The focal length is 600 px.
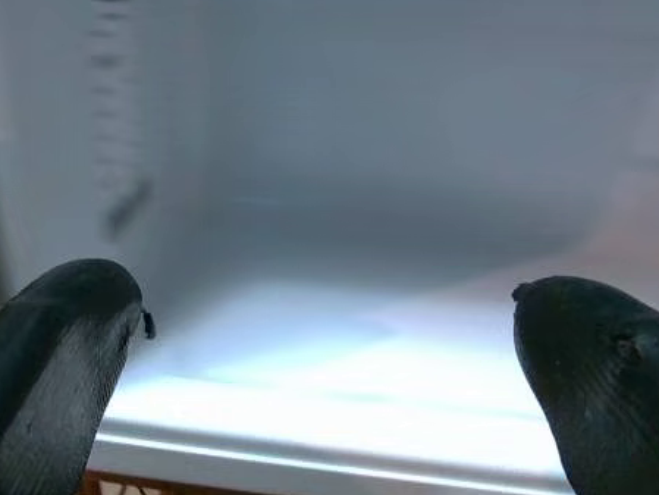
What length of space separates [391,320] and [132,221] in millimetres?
148

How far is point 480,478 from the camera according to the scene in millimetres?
240

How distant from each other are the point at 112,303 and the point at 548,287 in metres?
0.067

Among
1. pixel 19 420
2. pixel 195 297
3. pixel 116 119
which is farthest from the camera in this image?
pixel 195 297

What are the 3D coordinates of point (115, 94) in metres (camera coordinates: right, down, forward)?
(-0.093, -0.066, 0.249)

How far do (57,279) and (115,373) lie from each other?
1.9 centimetres

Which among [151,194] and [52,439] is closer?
[52,439]

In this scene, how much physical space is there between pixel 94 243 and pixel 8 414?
195mm

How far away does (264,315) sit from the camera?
12.59 inches

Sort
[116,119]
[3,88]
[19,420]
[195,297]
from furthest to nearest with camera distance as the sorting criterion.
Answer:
[195,297] > [116,119] > [3,88] > [19,420]

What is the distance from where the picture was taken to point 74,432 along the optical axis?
76 mm

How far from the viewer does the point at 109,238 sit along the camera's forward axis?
0.257 meters

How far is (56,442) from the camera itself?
0.071m

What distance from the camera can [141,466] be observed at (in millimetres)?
237

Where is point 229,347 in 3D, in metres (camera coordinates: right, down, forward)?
(-0.050, 0.050, 0.295)

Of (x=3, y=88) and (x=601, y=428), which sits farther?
(x=3, y=88)

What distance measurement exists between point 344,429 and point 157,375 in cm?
8.8

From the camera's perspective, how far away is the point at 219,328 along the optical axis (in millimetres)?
305

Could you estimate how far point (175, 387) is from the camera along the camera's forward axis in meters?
0.268

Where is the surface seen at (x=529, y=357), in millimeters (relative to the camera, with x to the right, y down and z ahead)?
(32, 18, 101)

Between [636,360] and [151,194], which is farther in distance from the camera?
[151,194]

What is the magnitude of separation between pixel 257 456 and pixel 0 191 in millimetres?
138

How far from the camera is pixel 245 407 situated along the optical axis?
264 mm
